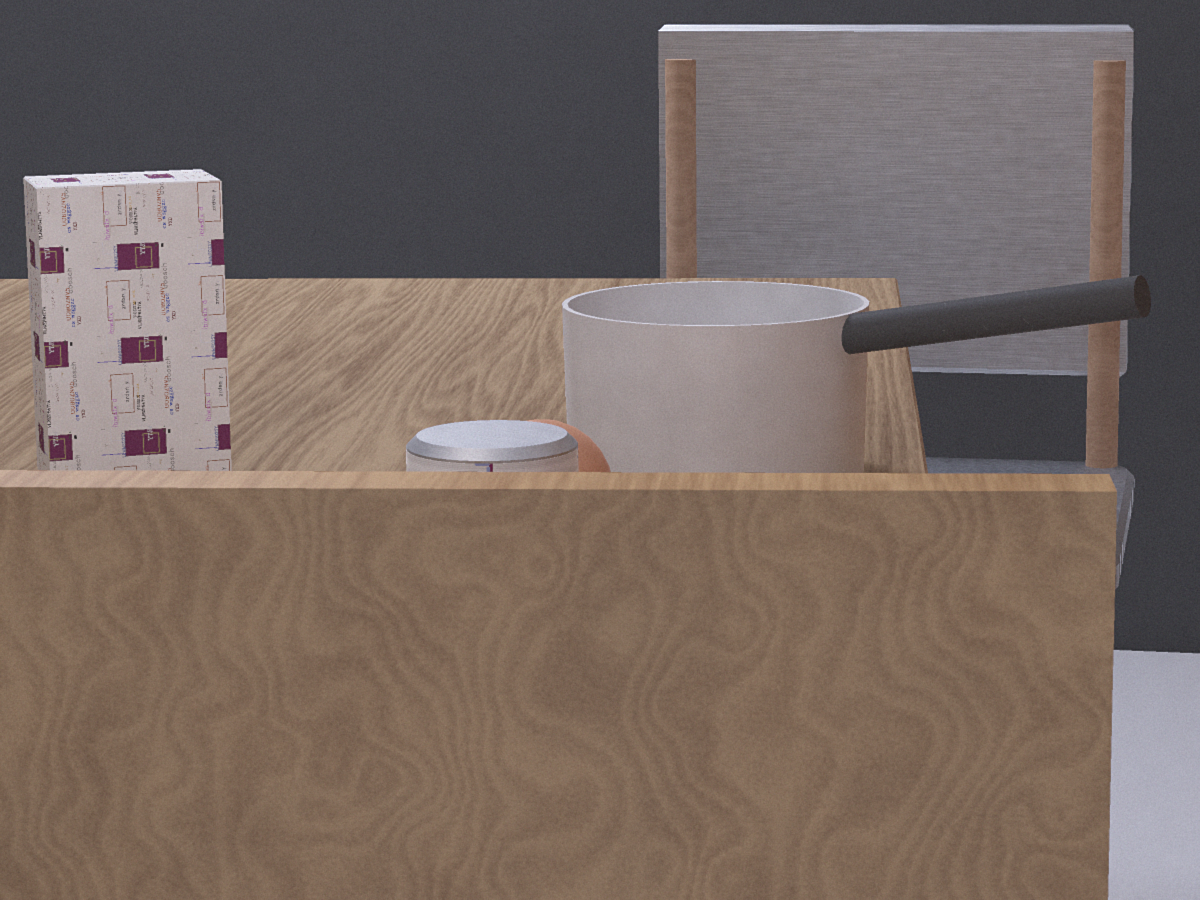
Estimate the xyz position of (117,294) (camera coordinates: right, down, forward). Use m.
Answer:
(-0.258, -0.083, 1.637)

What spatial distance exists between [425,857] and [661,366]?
0.902m

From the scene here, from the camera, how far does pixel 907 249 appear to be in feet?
8.965

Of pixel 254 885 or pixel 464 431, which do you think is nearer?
pixel 254 885

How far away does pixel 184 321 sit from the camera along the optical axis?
5.413ft

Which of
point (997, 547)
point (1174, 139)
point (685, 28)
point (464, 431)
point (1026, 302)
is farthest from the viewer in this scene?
point (1174, 139)

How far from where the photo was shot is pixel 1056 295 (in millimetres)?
1576

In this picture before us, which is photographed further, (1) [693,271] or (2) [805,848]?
(1) [693,271]

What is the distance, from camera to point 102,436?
1.648 metres

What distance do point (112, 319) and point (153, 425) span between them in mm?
62

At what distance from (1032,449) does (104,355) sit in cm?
236.1

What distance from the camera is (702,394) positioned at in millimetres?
1618

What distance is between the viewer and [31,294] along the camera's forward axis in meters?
1.671

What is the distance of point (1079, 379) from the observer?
12.560ft

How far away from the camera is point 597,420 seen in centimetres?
165.3

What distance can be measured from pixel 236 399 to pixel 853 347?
1.579 feet

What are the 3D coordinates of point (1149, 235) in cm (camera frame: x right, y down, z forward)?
(67.8, -26.5, 377.7)
